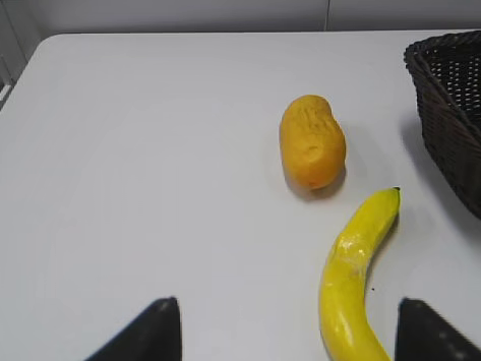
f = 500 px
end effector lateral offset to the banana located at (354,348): Right 4.8 cm
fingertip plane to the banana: 18.4 cm
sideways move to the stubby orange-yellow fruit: Right 2.7 cm
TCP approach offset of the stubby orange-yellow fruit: 34.0 cm
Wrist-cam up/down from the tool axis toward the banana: Down
